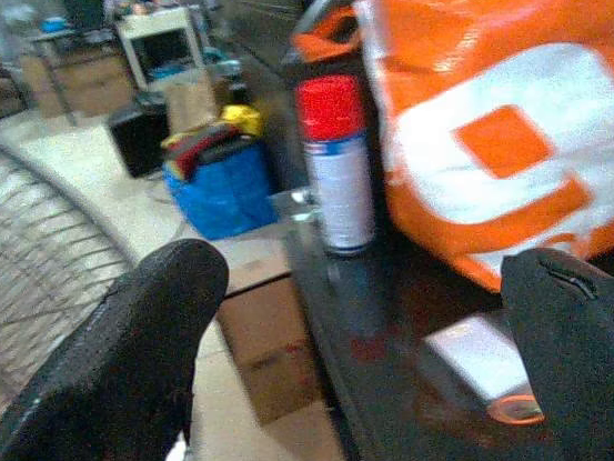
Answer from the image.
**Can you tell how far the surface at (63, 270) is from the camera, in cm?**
Maybe 27.1 centimeters.

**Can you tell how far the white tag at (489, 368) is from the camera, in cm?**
Maybe 36.4 centimeters.

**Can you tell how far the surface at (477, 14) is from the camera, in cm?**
Maybe 32.7 centimeters.

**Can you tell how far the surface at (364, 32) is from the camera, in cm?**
Maybe 40.4 centimeters.

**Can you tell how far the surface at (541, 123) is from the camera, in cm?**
Maybe 34.5 centimeters.

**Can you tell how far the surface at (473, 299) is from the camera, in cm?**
Maybe 43.4 centimeters.

